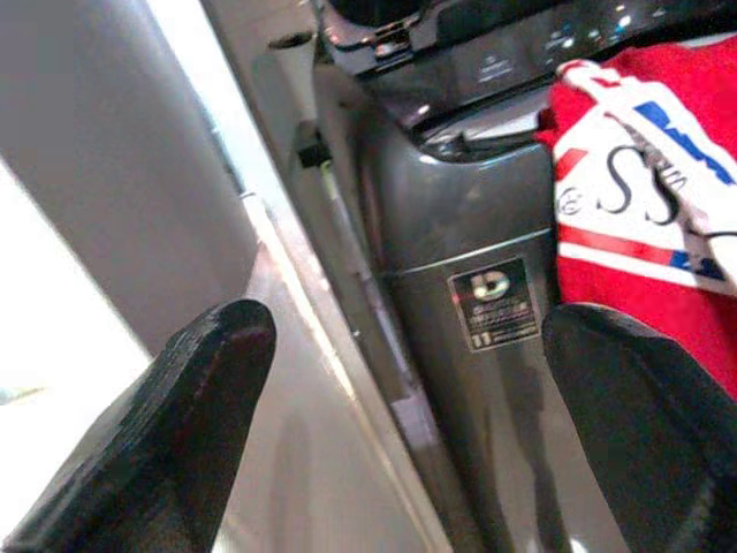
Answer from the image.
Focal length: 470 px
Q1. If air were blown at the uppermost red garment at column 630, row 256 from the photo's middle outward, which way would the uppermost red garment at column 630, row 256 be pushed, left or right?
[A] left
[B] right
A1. B

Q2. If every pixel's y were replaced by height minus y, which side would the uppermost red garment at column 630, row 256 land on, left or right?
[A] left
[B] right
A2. B

